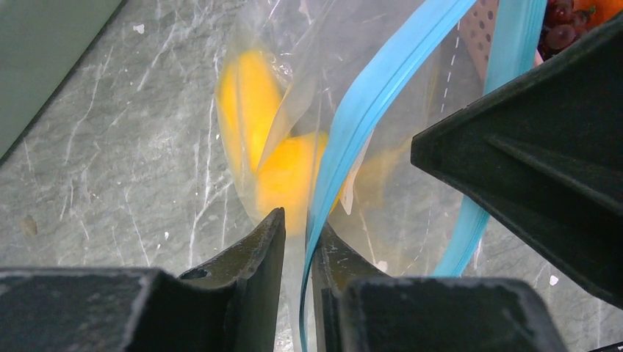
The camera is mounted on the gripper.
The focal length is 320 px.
what depth is the spot at [425, 211] at
Tell me briefly. Depth: 32.2 centimetres.
Please estimate how far the spot at [425, 211] lies from the spot at [396, 141]. Tell me briefly. 7.8 centimetres or so.
Guess how far the spot at [551, 152] is from the lens. Tell me briefly. Somewhere near 8.7 centimetres.
how far is it the spot at [555, 301] to the spot at [551, 152]
Tell me briefly. Close to 31.8 centimetres.
What's the distance between the spot at [416, 56] and the spot at [463, 57]? Tell me briefly. Straight line: 31.3 centimetres.
How far back from the lens is the spot at [382, 179]? Tell me briefly. Around 32.5 centimetres.
